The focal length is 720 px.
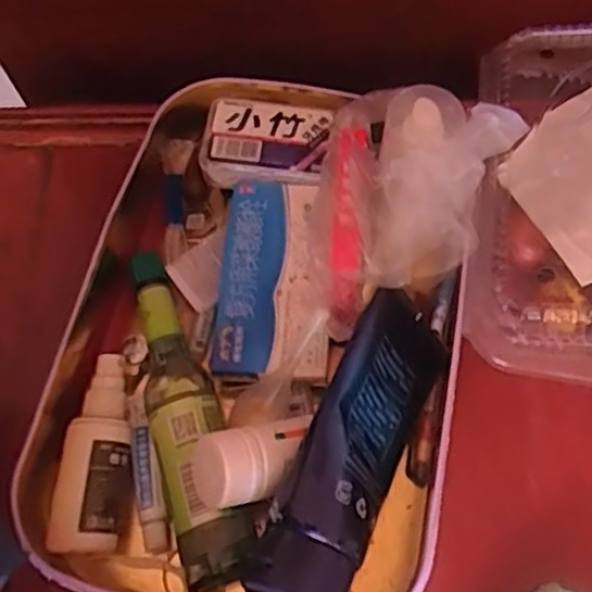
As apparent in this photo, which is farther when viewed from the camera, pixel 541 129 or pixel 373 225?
pixel 541 129

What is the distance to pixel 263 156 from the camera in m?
0.443

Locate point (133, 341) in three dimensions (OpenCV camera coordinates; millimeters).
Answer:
(-97, 26, 452)

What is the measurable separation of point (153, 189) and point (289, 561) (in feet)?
0.786

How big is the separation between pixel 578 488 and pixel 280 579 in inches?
8.34

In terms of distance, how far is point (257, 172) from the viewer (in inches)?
17.50

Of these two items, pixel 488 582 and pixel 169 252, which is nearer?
pixel 488 582

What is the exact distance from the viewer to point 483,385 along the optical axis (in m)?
0.427

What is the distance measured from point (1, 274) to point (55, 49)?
0.176 meters

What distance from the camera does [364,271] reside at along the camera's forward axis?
0.371m

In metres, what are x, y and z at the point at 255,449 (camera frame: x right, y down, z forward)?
(-0.018, 0.074, 0.367)

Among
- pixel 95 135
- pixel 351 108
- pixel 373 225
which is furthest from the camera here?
pixel 95 135

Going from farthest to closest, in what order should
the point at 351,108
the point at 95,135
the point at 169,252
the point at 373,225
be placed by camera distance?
the point at 95,135
the point at 169,252
the point at 351,108
the point at 373,225

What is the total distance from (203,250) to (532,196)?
8.33 inches

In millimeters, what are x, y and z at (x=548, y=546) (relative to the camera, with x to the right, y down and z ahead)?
(149, 146, 430)

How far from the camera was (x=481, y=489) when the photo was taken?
42.5cm

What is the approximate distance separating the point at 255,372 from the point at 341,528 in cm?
10.3

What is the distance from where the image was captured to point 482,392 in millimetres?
427

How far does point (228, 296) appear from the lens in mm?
426

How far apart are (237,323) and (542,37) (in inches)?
10.00

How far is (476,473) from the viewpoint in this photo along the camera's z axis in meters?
0.425

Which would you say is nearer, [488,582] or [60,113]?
[488,582]

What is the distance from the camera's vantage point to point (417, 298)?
43.2 centimetres
